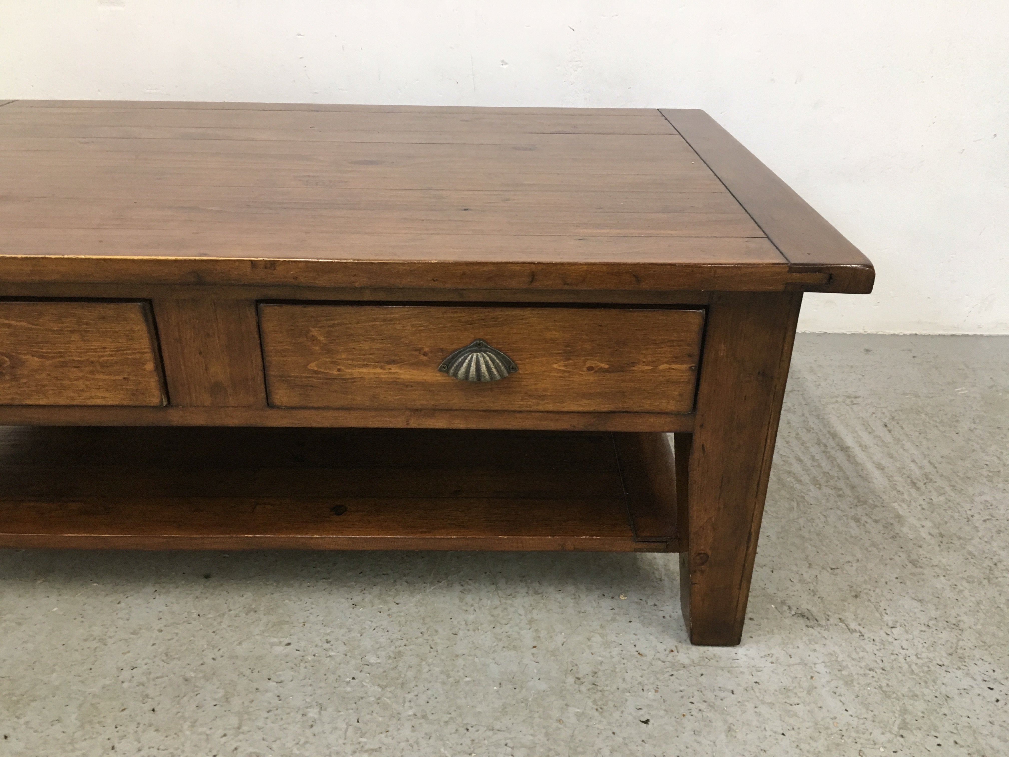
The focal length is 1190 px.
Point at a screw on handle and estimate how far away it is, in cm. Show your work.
Pixel: (478, 363)
Endpoints: (441, 362), (518, 366)
Span in the image = √((518 − 441)² + (366 − 362)²) = 77 px
Actual span ≈ 8.3 cm
Depth = focal length × actual span / span in the image = 1190 × 8.3 / 77 = 128.3 cm
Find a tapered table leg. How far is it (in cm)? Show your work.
Pixel: (730, 456)
Endpoints: (705, 644), (754, 293)
Span in the image = √((754 − 705)² + (644 − 293)²) = 354 px
Actual span ≈ 40.5 cm
Depth = focal length × actual span / span in the image = 1190 × 40.5 / 354 = 136.1 cm
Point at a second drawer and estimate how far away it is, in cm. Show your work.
Pixel: (520, 333)
Endpoints: (265, 354), (698, 357)
Span in the image = √((698 − 265)² + (357 − 354)²) = 433 px
Actual span ≈ 47.3 cm
Depth = focal length × actual span / span in the image = 1190 × 47.3 / 433 = 130.0 cm
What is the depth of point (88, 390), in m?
1.321
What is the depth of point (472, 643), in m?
1.475
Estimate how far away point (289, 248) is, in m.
1.248
